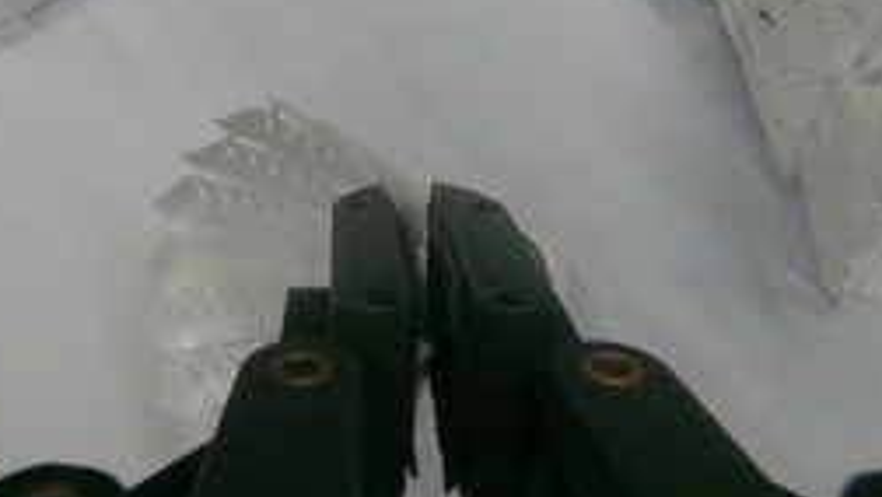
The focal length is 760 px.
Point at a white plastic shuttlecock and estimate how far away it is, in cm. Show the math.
Location: (246, 208)
Edges: (151, 341), (352, 136)
Size in pixels = √((352 − 151)² + (341 − 136)²) = 287 px
Real size ≈ 5.9 cm
Distance = focal length × real size ÷ size in pixels = 760 × 5.9 ÷ 287 = 15.6 cm
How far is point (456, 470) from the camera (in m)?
0.09
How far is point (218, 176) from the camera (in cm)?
14.7
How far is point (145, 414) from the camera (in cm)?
16.4
